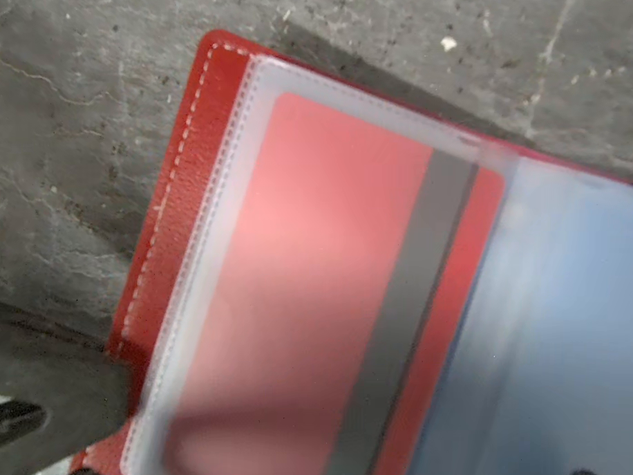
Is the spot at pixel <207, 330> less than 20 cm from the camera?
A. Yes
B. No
A
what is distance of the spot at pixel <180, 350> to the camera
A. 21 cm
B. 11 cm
B
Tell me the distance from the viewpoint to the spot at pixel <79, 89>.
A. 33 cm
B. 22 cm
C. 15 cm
C
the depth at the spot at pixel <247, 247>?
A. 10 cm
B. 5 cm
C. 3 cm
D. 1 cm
A
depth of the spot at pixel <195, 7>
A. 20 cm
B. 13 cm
B
